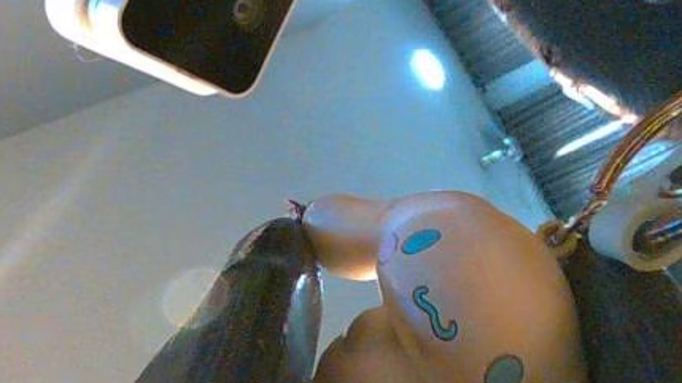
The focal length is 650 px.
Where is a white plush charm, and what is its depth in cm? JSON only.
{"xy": [458, 377], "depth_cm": 6.9}
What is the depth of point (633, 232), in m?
0.078
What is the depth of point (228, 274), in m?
0.077
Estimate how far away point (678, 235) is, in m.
0.079
